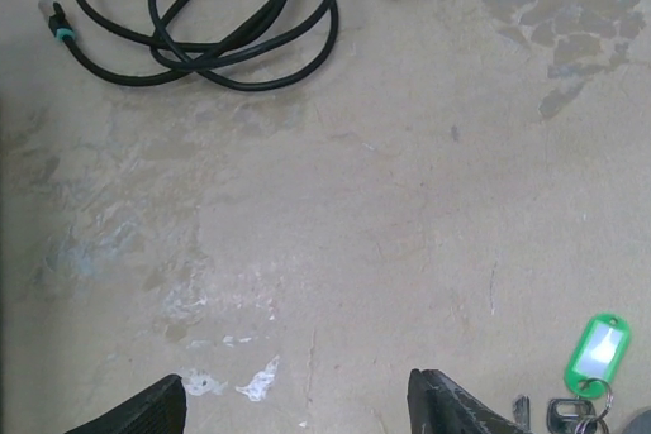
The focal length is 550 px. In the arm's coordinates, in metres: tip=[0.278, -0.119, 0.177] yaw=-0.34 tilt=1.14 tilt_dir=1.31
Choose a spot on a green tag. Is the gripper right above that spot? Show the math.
Green tag: at (607, 334)
Going straight down, the gripper lands at: (367, 414)
Error right in the picture ~ 0.130 m
Error up in the picture ~ 0.040 m
Picture right, in the arm's axes = (cos(yaw), sin(yaw)) = (cos(-0.34), sin(-0.34)) = (0.943, -0.333)
Picture up, in the arm's axes = (-sin(yaw), cos(yaw)) = (0.333, 0.943)
Move = error right * picture right + error up * picture up = 0.130 * (0.943, -0.333) + 0.040 * (0.333, 0.943) = (0.136, -0.006) m
Goal = tip + move = (0.278, -0.119) + (0.136, -0.006) = (0.414, -0.125) m
Distance to move = sqrt(0.136**2 + (-0.006)**2) = 0.136 m
Lined up (within 0.02 m)? 0.136 >= 0.02, so no
